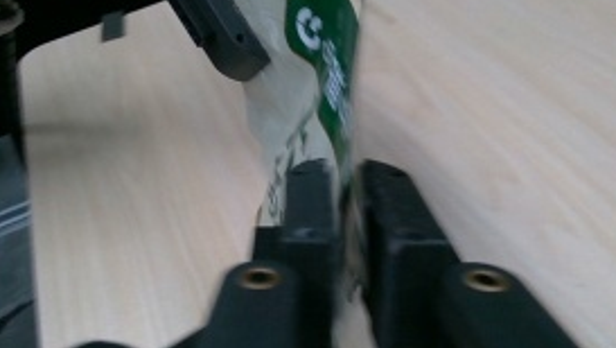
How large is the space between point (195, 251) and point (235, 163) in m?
0.06

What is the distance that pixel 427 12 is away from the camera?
384 mm

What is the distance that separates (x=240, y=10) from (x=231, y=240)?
139 millimetres

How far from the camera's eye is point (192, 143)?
1.050 feet

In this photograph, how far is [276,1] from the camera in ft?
0.40

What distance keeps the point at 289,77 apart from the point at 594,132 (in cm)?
21.7

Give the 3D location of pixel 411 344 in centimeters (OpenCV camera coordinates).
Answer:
(1.6, 2.6, 7.7)

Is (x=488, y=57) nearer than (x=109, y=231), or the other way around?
(x=109, y=231)

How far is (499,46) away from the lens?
0.34 meters

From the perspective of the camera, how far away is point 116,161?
1.041 feet

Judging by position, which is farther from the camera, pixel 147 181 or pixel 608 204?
pixel 147 181

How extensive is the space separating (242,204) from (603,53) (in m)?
0.26

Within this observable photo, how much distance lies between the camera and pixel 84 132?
341mm

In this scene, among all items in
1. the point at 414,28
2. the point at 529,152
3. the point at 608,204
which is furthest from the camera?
the point at 414,28

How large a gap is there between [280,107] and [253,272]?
0.317ft

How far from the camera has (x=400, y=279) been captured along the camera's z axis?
2.93 inches

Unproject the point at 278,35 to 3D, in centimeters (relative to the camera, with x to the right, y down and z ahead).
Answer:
(-0.8, -3.9, 13.8)

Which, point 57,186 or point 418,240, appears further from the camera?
point 57,186

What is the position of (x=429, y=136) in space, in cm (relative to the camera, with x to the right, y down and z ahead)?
(7.3, -2.2, 29.5)

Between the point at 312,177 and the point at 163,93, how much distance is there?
29.1 cm

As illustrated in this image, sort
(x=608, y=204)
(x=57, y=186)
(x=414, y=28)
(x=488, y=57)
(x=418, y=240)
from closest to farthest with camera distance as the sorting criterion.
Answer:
1. (x=418, y=240)
2. (x=608, y=204)
3. (x=57, y=186)
4. (x=488, y=57)
5. (x=414, y=28)

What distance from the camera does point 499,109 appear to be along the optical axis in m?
0.30

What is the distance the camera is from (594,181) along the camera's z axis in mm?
259
